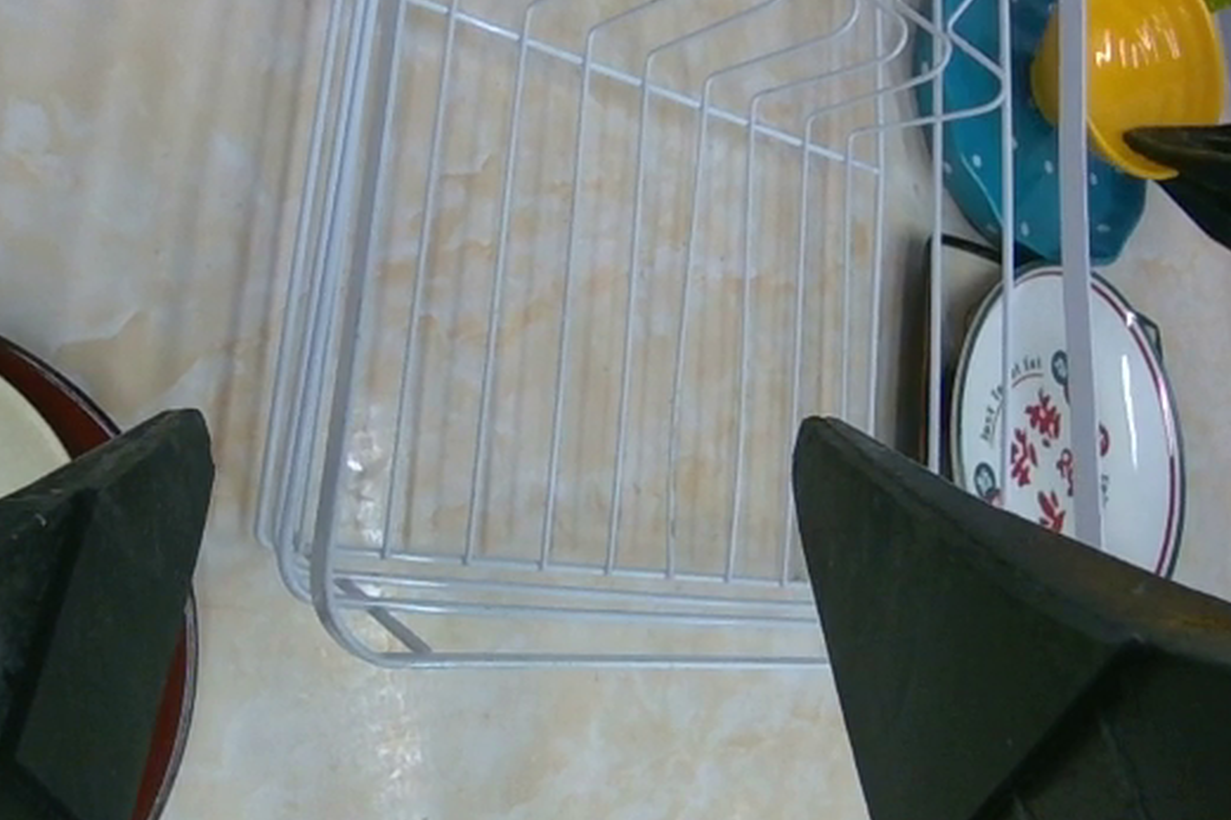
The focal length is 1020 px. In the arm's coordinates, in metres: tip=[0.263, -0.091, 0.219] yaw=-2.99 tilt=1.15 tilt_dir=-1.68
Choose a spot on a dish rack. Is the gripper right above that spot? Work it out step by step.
Dish rack: at (613, 258)
Where the gripper would land: (173, 489)
Error right in the image ≈ 0.171 m
Error up in the image ≈ 0.098 m
Image right, in the arm's axes = (cos(yaw), sin(yaw)) = (cos(-2.99), sin(-2.99)) = (-0.989, -0.151)
Image up, in the arm's axes = (-sin(yaw), cos(yaw)) = (0.151, -0.989)
Move = error right * image right + error up * image up = 0.171 * (-0.989, -0.151) + 0.098 * (0.151, -0.989) = (-0.154, -0.123) m
New position = tip + move = (0.263, -0.091) + (-0.154, -0.123) = (0.109, -0.214) m
Distance to move = sqrt((-0.154)^2 + (-0.123)^2) = 0.197 m
Lined up (within 0.02 m)? 0.197 >= 0.02, so no
